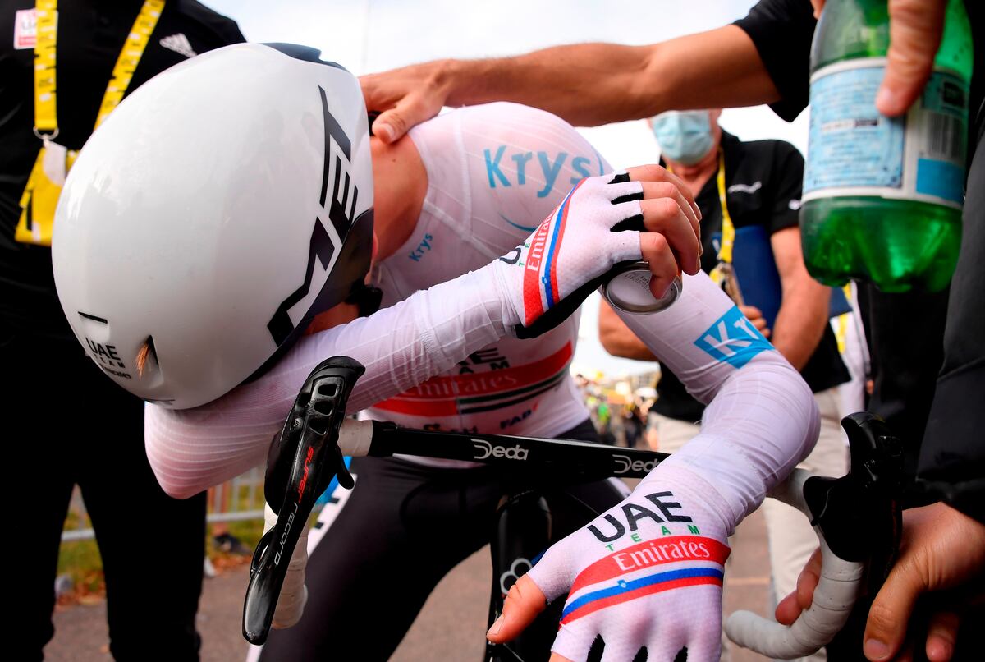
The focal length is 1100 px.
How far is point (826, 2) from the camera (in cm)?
83.2
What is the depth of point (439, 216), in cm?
102.5
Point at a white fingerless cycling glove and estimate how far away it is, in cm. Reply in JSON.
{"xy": [572, 247], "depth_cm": 77.6}
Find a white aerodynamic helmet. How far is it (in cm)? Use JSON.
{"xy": [215, 218], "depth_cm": 78.8}
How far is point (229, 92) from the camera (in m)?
0.84
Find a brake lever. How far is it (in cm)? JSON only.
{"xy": [297, 483], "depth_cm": 73.0}
